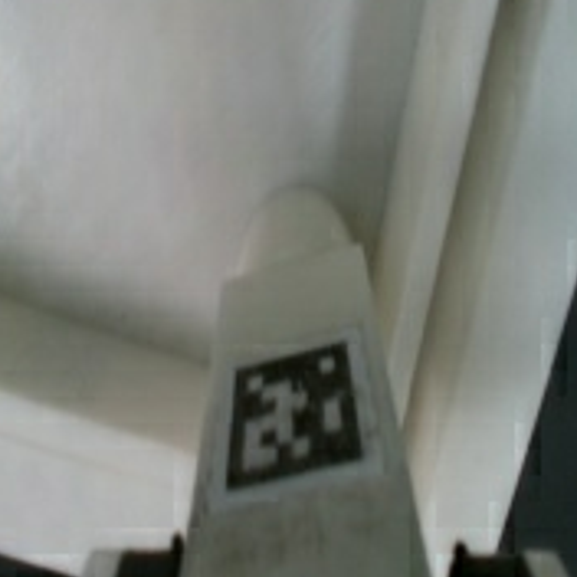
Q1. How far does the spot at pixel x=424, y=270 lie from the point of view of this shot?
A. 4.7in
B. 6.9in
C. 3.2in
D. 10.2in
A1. A. 4.7in

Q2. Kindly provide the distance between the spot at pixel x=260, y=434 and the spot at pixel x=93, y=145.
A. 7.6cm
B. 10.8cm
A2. A. 7.6cm

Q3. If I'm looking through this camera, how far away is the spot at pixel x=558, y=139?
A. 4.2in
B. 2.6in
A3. A. 4.2in

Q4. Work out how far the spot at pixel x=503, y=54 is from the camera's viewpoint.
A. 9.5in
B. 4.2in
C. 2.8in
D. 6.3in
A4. B. 4.2in

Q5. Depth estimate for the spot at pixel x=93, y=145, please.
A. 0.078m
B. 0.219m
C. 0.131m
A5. C. 0.131m

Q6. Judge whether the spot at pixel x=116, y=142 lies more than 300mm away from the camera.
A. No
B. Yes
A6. A. No

